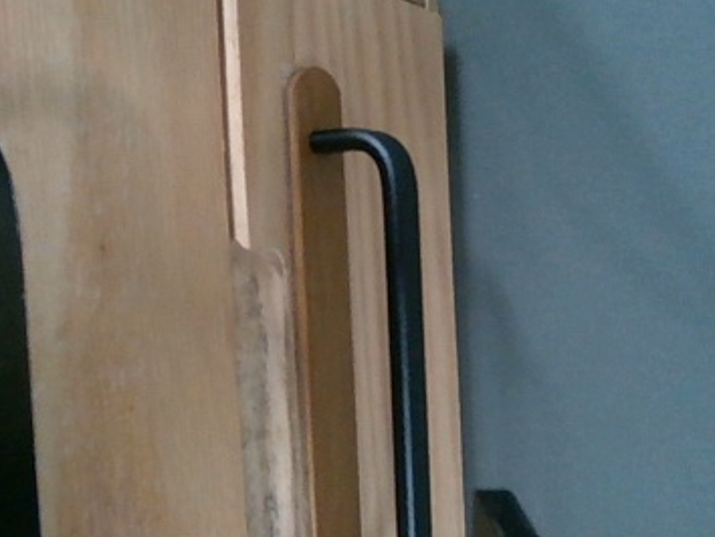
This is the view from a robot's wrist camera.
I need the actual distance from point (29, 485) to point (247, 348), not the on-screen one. Approximately 0.11 m.
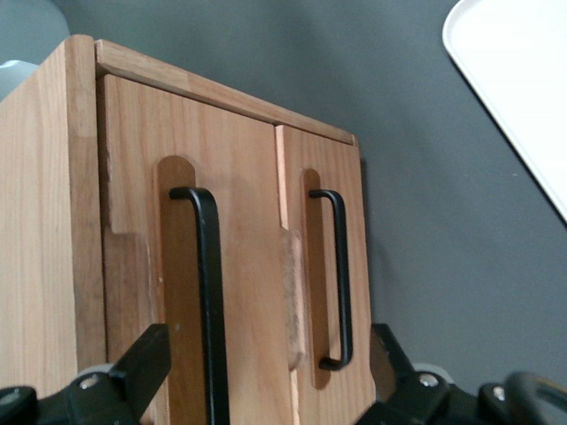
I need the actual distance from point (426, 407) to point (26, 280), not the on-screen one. Approximately 0.23 m.
